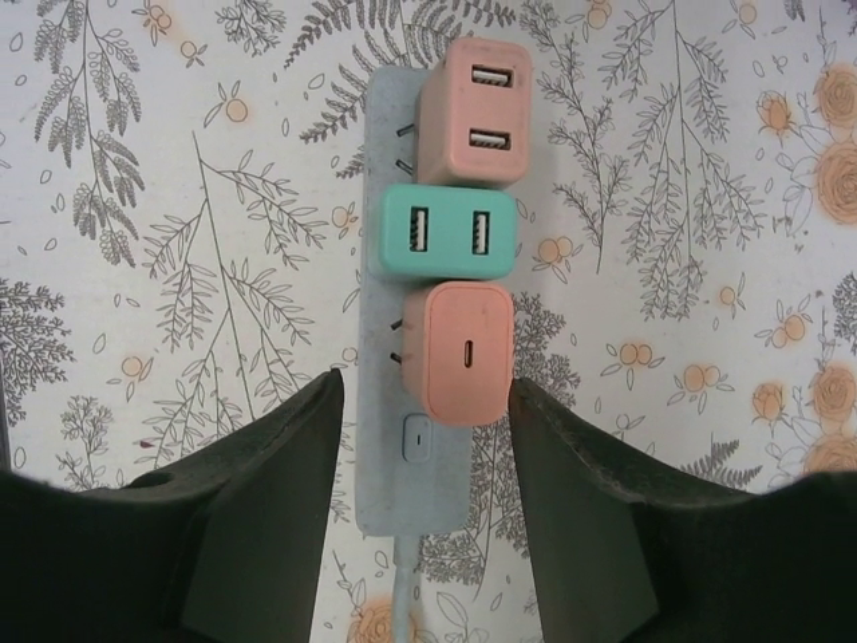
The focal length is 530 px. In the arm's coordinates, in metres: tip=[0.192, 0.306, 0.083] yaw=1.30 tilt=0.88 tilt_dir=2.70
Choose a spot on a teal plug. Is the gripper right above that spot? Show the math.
Teal plug: at (433, 231)
Going straight down, the gripper lands at: (422, 385)
Error right in the picture ≈ 0.003 m
Error up in the picture ≈ 0.044 m
Picture right, in the arm's axes = (cos(yaw), sin(yaw)) = (cos(1.30), sin(1.30)) = (0.267, 0.964)
Picture up, in the arm's axes = (-sin(yaw), cos(yaw)) = (-0.964, 0.267)
Move = error right · picture right + error up · picture up = 0.003 · (0.267, 0.964) + 0.044 · (-0.964, 0.267) = (-0.042, 0.015) m
Goal = tip + move = (0.192, 0.306) + (-0.042, 0.015) = (0.150, 0.321) m
Length of the move = √((-0.042)² + 0.015²) = 0.045 m
Lined up (within 0.02 m)? 0.045 ≥ 0.02, so no
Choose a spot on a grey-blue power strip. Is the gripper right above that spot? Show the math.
Grey-blue power strip: at (415, 494)
Going straight down, the gripper lands at: (422, 385)
Error right in the picture ≈ 0.006 m
Error up in the picture ≈ -0.047 m
Picture right, in the arm's axes = (cos(yaw), sin(yaw)) = (cos(1.30), sin(1.30)) = (0.267, 0.964)
Picture up, in the arm's axes = (-sin(yaw), cos(yaw)) = (-0.964, 0.267)
Move = error right · picture right + error up · picture up = 0.006 · (0.267, 0.964) + (-0.047) · (-0.964, 0.267) = (0.047, -0.007) m
Goal = tip + move = (0.192, 0.306) + (0.047, -0.007) = (0.239, 0.299) m
Length of the move = √(0.047² + (-0.007)²) = 0.048 m
Lined up (within 0.02 m)? 0.048 ≥ 0.02, so no
